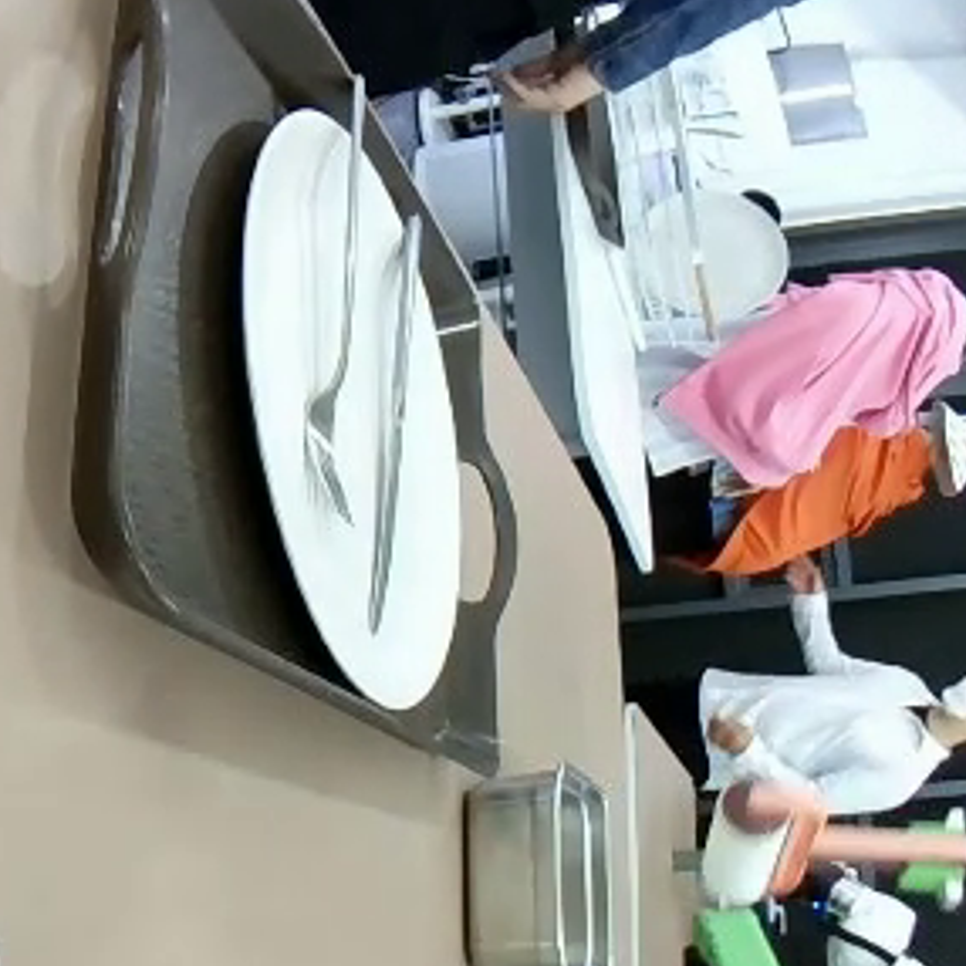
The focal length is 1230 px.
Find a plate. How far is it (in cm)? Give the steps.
Position in the image: (359, 403)
Edges: (305, 111), (397, 709)
Apparent size = sqrt((397 - 305)**2 + (709 - 111)**2) = 605 px
Physical size ~ 24.7 cm
Distance from the camera = focal length * physical size / apparent size = 1230 * 24.7 / 605 = 50.2 cm
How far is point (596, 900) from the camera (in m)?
0.79
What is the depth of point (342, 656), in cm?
46.2
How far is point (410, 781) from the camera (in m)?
0.59
